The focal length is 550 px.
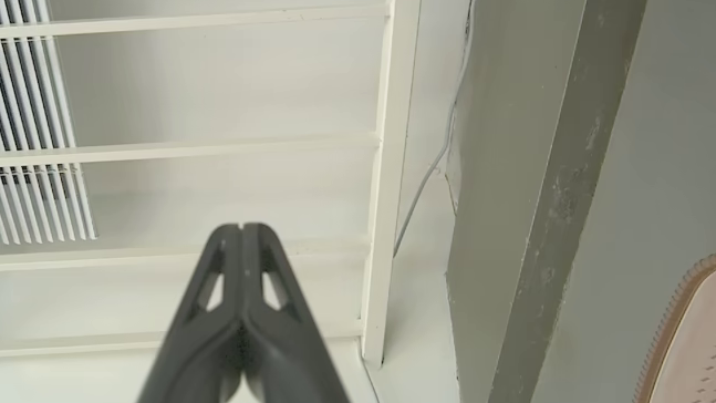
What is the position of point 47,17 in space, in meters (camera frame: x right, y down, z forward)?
(-0.440, -0.268, 0.697)

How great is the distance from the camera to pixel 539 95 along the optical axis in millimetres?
793

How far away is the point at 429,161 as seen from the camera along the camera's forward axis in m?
1.15

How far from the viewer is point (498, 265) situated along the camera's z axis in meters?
0.93

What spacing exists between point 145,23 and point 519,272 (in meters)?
0.65

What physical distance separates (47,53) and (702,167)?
822 mm

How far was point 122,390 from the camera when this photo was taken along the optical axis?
37.89 inches

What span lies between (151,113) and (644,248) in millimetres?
816

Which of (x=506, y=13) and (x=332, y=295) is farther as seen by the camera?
(x=332, y=295)

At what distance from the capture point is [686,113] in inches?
25.85

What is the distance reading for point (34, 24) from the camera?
0.67 m

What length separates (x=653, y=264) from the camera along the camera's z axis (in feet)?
2.36

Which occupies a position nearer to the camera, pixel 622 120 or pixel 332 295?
pixel 622 120

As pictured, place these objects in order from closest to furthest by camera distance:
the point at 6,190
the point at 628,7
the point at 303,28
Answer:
the point at 628,7 → the point at 6,190 → the point at 303,28

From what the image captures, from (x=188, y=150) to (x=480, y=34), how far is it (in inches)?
20.29

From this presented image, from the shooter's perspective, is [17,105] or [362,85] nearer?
[17,105]

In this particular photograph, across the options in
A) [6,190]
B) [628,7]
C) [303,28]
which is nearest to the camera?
[628,7]

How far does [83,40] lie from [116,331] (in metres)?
0.56

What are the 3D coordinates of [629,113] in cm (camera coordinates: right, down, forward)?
(32.0, -10.7, 74.0)

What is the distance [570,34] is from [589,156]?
0.532ft

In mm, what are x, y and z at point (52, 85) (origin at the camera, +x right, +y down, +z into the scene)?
(-456, -177, 741)

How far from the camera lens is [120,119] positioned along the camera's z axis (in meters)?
0.99

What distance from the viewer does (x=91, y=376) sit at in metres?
0.96
